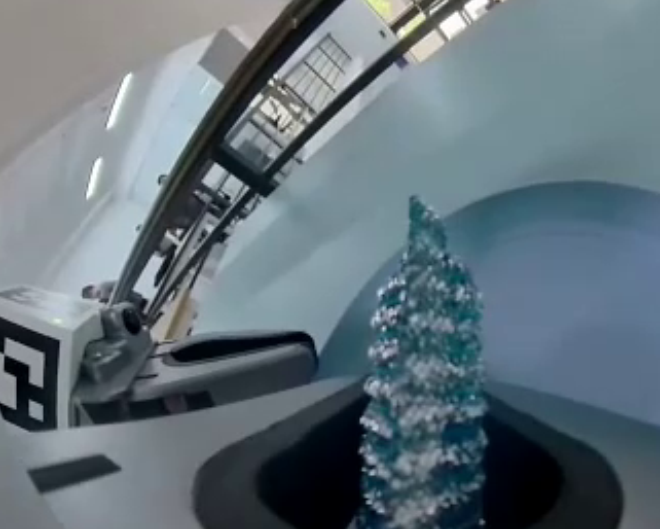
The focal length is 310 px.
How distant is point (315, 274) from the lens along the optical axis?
15.79 inches

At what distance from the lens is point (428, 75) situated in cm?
46.0

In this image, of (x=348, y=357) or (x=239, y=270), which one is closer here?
(x=348, y=357)

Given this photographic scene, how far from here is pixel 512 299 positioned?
0.151 meters

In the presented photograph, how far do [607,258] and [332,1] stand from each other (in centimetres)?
71.7

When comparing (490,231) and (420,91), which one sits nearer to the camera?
(490,231)

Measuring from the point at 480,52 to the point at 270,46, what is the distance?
0.494 m

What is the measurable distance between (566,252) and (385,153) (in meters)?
0.334

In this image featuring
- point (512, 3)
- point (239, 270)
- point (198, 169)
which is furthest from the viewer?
point (198, 169)

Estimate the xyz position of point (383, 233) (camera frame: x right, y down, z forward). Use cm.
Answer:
(5.6, -3.2, 32.5)

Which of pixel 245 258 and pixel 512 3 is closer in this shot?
pixel 512 3

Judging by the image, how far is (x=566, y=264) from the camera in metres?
0.131

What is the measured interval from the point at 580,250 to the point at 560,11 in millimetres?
380

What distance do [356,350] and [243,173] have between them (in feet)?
2.853

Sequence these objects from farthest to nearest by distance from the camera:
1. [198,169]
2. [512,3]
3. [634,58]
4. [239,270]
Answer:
[198,169] > [239,270] > [512,3] > [634,58]

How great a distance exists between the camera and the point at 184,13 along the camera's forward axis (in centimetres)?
341.5

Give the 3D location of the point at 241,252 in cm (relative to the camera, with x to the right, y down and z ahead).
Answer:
(-21.6, -2.8, 77.5)

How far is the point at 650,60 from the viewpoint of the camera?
12.8 centimetres

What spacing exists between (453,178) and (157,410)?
289mm

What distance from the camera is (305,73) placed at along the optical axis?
499.1 cm

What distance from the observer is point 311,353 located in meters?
0.196

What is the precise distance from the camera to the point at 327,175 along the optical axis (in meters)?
0.570

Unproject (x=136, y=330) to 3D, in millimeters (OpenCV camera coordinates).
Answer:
(-131, 46, 205)
